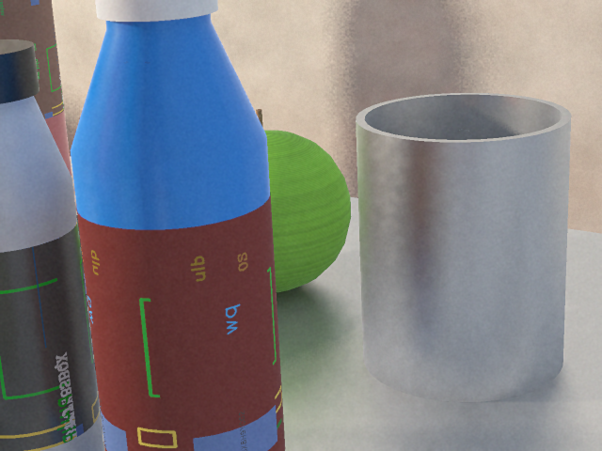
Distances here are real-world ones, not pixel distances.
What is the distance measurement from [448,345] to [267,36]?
0.447m

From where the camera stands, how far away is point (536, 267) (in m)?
0.358

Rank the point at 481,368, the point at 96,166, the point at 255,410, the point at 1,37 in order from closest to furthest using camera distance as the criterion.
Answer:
the point at 96,166 < the point at 255,410 < the point at 481,368 < the point at 1,37

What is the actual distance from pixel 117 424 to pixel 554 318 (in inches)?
6.17

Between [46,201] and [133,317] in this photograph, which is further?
[46,201]

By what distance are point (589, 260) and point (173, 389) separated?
25.9cm

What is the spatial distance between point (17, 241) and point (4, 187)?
0.60 inches

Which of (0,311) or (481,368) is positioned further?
(481,368)

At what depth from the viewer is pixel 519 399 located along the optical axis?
36.7 centimetres

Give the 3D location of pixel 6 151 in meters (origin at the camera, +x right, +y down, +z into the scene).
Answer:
(-0.079, -0.020, 0.296)

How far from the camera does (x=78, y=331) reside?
1.054 ft

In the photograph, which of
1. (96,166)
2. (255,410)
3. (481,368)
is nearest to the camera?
(96,166)

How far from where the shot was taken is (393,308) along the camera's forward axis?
0.368 m

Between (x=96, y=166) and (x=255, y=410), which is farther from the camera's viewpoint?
(x=255, y=410)

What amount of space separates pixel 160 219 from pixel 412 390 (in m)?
0.140

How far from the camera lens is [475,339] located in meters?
0.359

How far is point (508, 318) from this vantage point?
1.177ft

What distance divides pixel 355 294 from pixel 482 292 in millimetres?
112

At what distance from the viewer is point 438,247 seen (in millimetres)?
351

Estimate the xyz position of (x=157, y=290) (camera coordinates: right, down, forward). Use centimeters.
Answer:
(-3.5, 1.6, 27.2)

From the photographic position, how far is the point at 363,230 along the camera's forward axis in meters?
0.376

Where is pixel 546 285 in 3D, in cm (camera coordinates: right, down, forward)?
(8.1, 2.0, 36.3)

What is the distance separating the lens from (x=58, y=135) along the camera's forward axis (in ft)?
2.070
